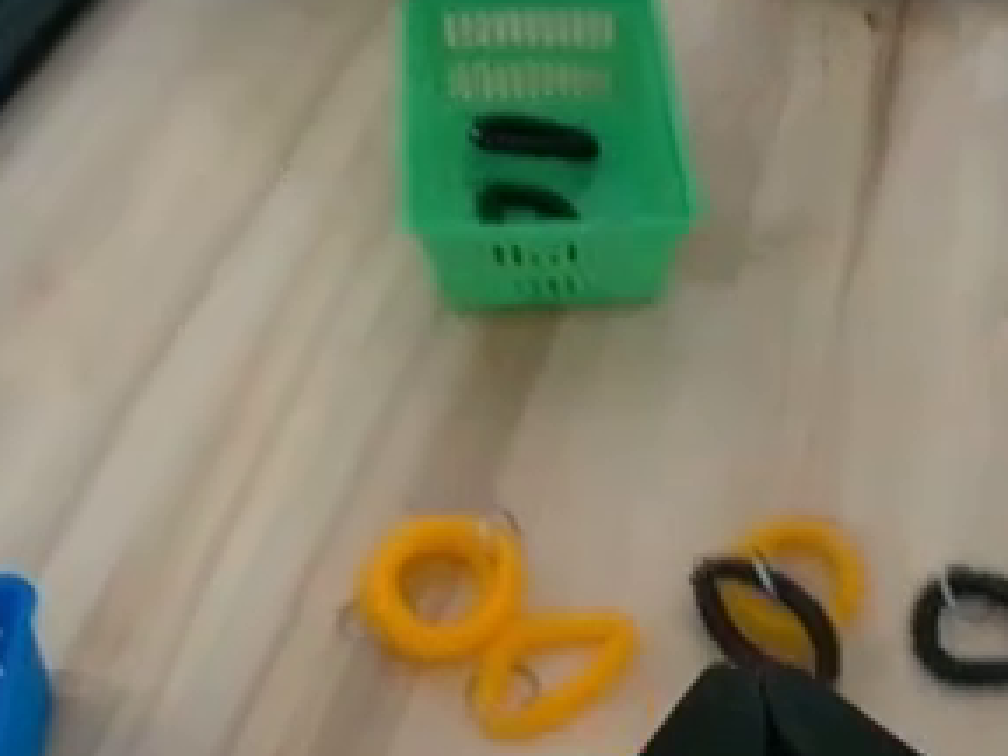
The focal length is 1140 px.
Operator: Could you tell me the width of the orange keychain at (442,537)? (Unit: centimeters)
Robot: 5.6 centimeters.
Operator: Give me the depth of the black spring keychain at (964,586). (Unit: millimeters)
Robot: 419 millimeters.
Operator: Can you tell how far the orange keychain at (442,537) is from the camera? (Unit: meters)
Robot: 0.402 meters.
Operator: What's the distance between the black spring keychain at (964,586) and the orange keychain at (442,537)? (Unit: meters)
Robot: 0.191 meters.
